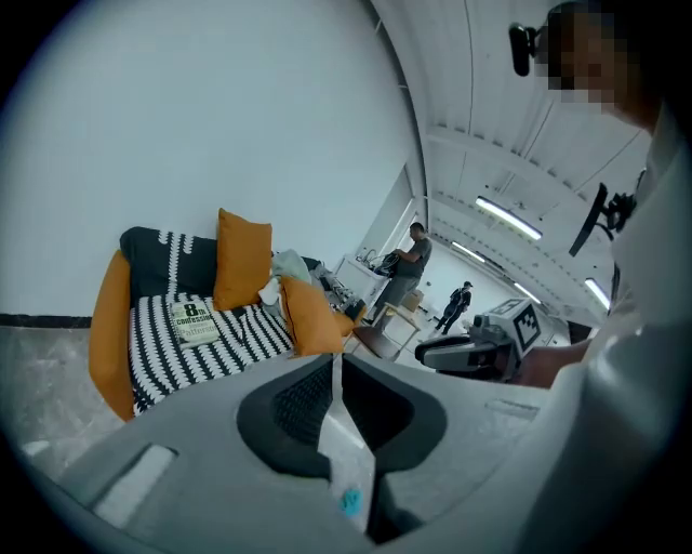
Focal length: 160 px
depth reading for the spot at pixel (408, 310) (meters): 5.27
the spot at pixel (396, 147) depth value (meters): 1.66
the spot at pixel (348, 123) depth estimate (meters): 1.04
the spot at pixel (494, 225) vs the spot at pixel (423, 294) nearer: spot at pixel (494, 225)
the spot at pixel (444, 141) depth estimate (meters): 1.51
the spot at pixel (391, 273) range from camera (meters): 2.28
